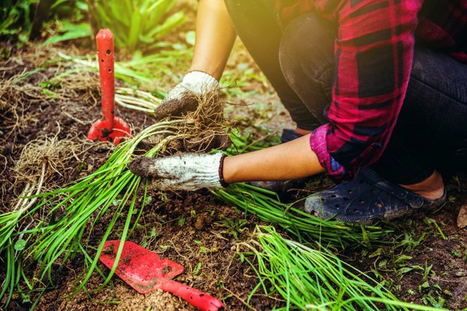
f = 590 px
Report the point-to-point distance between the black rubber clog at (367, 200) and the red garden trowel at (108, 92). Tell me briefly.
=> Looks like 535mm.
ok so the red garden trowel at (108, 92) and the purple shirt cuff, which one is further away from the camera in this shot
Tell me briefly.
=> The red garden trowel is farther.
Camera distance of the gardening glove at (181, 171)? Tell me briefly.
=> Maybe 1015mm.
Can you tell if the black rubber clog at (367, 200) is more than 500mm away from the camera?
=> Yep
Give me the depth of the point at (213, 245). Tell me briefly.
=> I'd estimate 1049mm.
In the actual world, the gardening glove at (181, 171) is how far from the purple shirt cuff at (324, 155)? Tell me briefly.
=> Somewhere around 245mm.
